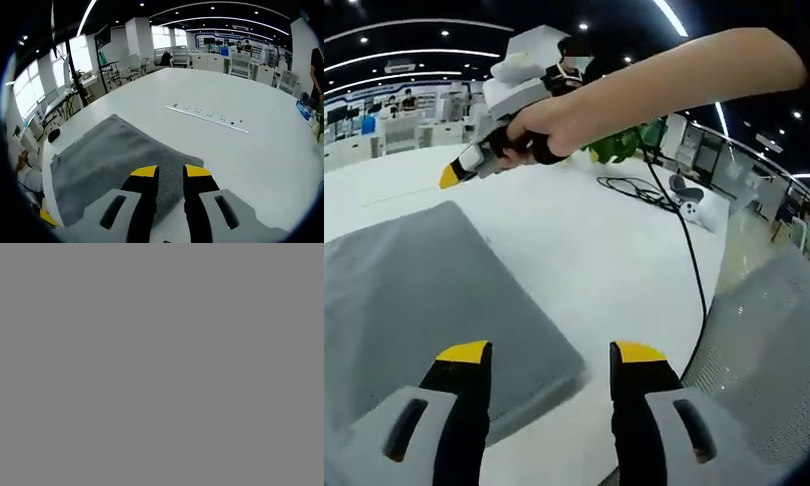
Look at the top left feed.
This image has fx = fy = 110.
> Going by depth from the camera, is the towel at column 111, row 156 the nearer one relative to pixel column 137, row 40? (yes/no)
yes
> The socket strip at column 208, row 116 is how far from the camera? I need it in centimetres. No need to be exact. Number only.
31
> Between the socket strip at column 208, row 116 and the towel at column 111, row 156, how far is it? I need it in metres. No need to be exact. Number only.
0.29
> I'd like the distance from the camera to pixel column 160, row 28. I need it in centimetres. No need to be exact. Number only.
413
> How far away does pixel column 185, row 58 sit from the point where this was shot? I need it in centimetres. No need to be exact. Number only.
239
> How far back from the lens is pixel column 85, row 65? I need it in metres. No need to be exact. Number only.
2.91
